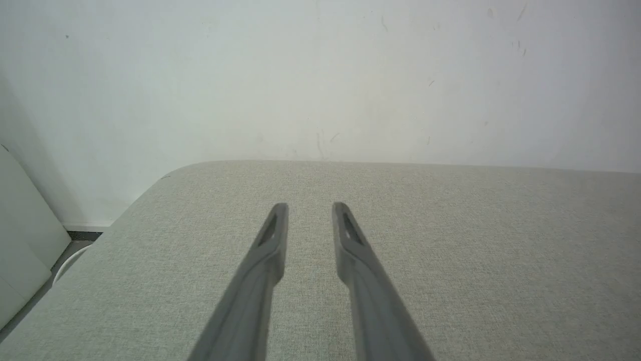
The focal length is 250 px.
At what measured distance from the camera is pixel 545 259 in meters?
0.24

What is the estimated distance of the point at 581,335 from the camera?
0.584ft

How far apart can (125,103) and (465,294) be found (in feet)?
2.39

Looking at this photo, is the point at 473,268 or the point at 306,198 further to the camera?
the point at 306,198

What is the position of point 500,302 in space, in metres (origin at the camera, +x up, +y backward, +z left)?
(-0.110, -0.205, -0.156)

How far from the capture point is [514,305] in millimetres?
202

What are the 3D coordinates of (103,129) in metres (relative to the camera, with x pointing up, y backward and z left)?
(0.112, -0.601, 0.534)

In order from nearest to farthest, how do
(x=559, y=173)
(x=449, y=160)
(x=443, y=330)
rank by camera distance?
(x=443, y=330)
(x=559, y=173)
(x=449, y=160)

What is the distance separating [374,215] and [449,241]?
87 millimetres

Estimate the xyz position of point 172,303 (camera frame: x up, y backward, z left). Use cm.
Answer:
(-11.4, -21.4, 12.8)

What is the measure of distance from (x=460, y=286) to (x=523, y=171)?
0.32 meters

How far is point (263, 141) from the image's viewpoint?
616 mm

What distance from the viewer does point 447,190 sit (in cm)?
35.7

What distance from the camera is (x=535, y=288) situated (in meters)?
0.21

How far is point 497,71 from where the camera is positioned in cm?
50.9

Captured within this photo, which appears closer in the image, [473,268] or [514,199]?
[473,268]

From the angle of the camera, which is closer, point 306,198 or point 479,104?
point 306,198

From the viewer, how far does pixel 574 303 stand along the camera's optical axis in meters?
0.20

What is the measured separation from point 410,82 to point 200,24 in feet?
1.46

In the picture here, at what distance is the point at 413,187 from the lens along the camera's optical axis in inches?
14.47

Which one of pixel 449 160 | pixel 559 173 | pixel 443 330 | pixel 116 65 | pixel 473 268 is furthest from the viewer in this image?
pixel 449 160

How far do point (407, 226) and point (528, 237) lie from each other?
132 millimetres

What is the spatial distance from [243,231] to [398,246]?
0.17 m
